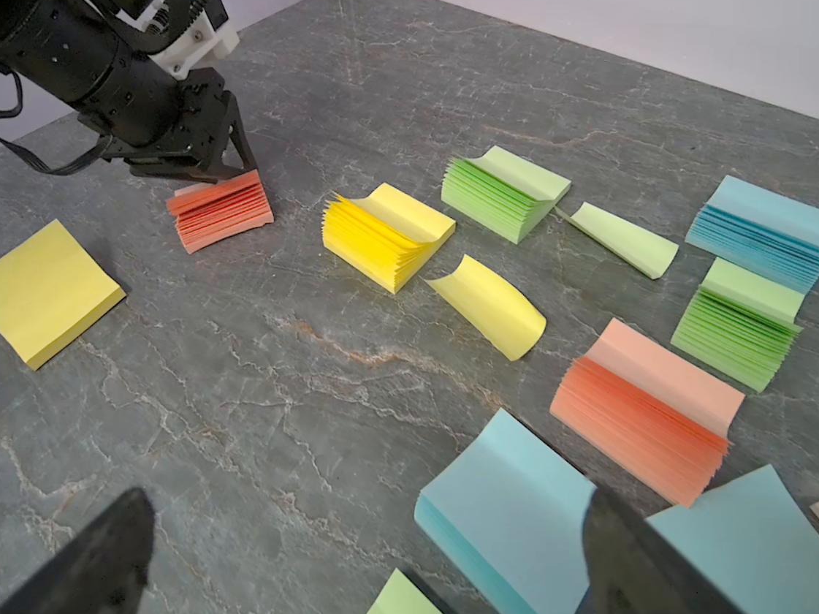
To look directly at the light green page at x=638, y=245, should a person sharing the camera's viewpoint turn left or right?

Right.

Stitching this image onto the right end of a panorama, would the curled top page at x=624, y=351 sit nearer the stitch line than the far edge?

No.

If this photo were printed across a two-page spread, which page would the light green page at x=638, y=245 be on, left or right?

Right.

